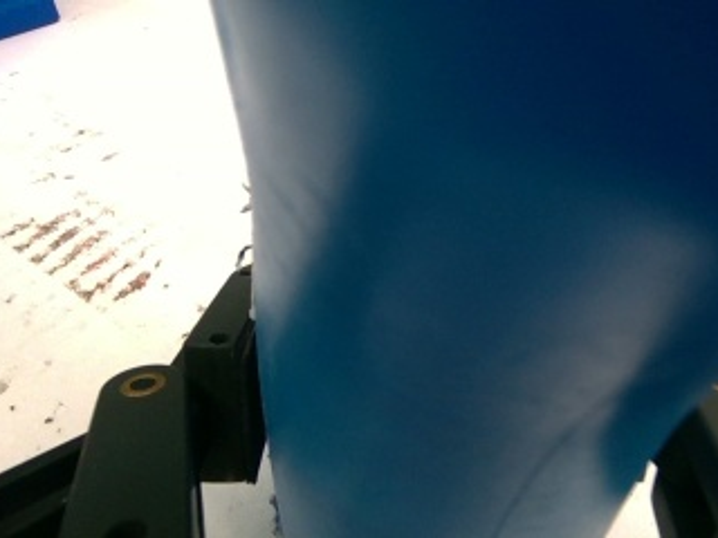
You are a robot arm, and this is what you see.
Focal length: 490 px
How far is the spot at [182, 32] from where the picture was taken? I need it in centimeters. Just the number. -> 36.2
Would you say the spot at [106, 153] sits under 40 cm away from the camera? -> Yes
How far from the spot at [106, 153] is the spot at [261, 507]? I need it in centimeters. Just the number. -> 19.9
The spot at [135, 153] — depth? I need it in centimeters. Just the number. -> 25.0
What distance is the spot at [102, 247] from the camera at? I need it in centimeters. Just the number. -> 20.1
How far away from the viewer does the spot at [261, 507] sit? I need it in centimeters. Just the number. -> 13.5
